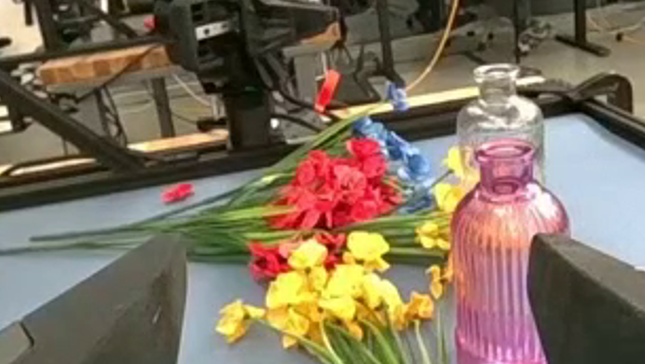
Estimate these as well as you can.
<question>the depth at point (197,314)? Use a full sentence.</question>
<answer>Along the camera's viewing axis, point (197,314) is 47.5 cm out.</answer>
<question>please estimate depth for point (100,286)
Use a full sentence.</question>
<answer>Point (100,286) appears at a camera distance of 8.3 cm.</answer>
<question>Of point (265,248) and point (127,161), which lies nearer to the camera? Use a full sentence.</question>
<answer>From the camera's viewpoint, the closer of point (265,248) and point (127,161) is point (265,248).</answer>
